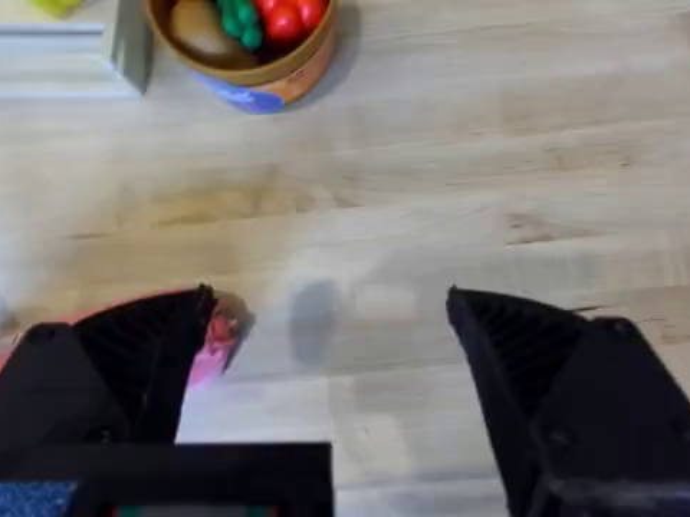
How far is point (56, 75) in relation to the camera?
453mm

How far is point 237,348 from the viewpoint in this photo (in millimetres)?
435

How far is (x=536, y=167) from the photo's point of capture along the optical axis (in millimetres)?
446

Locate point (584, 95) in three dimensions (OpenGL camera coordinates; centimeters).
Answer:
(20.3, 13.9, -45.3)

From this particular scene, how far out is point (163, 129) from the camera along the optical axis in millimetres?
457

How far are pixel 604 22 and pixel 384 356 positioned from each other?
1.131ft

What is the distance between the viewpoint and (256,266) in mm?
442

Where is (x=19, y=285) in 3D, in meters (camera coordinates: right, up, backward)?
(-0.282, -0.023, -0.445)

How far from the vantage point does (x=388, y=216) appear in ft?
1.456

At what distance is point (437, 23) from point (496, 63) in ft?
0.206

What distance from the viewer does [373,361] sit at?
1.416 feet

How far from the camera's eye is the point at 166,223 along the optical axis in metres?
0.448

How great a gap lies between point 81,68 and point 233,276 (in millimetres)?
224

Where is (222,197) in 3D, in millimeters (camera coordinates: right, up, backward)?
(-106, 53, -449)

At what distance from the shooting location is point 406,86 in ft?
1.499

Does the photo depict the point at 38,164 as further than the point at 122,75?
Yes

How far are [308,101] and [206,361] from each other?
0.775ft

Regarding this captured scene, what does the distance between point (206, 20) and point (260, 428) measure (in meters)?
0.313

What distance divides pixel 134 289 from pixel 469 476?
0.314 m
